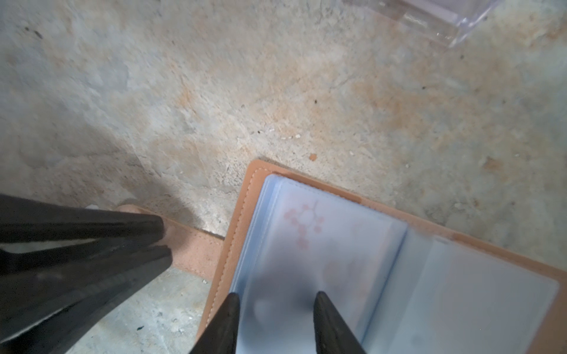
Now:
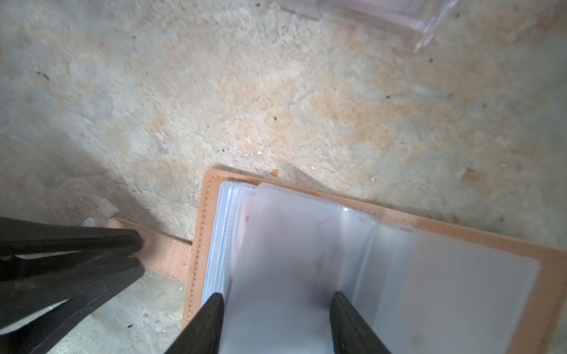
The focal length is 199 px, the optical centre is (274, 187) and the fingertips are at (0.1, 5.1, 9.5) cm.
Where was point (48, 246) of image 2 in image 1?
[64, 232]
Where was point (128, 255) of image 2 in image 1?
[151, 245]
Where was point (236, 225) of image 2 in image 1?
[274, 220]
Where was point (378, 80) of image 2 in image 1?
[415, 70]
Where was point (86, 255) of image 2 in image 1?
[99, 246]
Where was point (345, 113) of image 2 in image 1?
[384, 100]
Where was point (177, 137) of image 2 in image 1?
[206, 115]
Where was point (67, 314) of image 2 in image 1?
[87, 312]
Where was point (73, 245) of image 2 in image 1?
[91, 231]
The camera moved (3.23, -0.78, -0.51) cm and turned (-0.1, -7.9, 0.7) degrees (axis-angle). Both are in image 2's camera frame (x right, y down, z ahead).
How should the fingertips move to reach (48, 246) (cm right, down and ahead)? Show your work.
In image 1: (64, 232)
Lens distortion: small
Corrected for the turn = (64, 232) rotated by (0.1, 7.9, -0.7) degrees = (115, 228)
Disparity in x = 115 − 48 = 67 px
Pixels from centre = 115 − 274 = -159 px
Depth = (focal length × move right − pixels from centre × move ahead) / disparity = (199 × 3.23 − (-159) × (-0.51)) / 67 = (642.77 − 81.09) / 67 = 561.68 / 67 = 8.4 cm
Right of the camera ≈ -9.6 cm
Down from the camera ≈ 2.3 cm
From the fingertips = (right, down, depth) − fingertips = (-9.6, 2.3, 8.4) − (0.1, 5.1, 9.5) = (-9.7, -2.8, -1.1) cm
Would the fingertips close on that exact spot? no
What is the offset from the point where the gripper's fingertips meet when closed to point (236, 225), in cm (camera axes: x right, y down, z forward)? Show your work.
In image 1: (274, 220)
Lens distortion: small
Corrected for the turn = (274, 220) rotated by (0.1, 7.9, -0.7) degrees = (302, 220)
Disparity in x = 302 − 236 = 66 px
Pixels from centre = 302 − 274 = 28 px
Depth = (focal length × move right − pixels from centre × move ahead) / disparity = (199 × 3.23 − 28 × (-0.51)) / 66 = (642.77 − (-14.28)) / 66 = 657.05 / 66 = 10.0 cm
Right of the camera ≈ -1.9 cm
Down from the camera ≈ 1.7 cm
From the fingertips = (right, down, depth) − fingertips = (-1.9, 1.7, 10.0) − (0.1, 5.1, 9.5) = (-2.0, -3.4, 0.5) cm
Would the fingertips close on that exact spot? no
